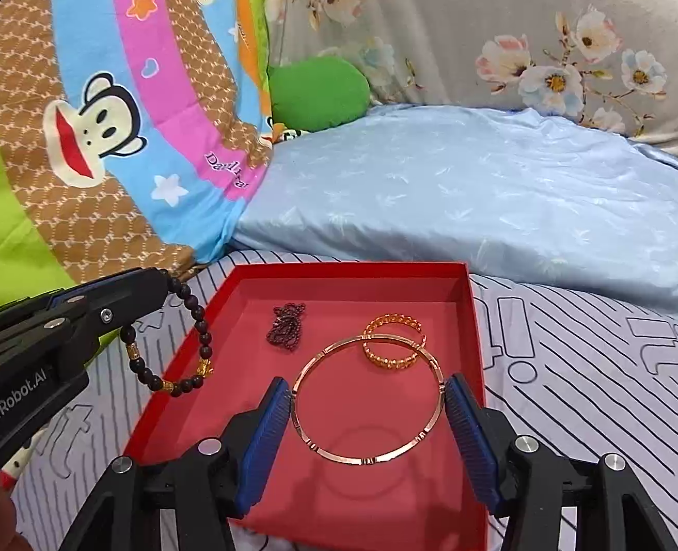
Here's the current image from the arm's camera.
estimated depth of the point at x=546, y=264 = 29.5 cm
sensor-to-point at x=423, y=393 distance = 22.8 cm
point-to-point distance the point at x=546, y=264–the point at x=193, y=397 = 37.9 cm
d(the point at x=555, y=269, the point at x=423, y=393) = 20.7 cm
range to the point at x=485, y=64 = 75.9 cm
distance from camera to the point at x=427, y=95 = 92.0 cm
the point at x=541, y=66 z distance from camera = 67.2 cm
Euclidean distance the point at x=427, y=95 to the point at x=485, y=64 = 22.9 cm
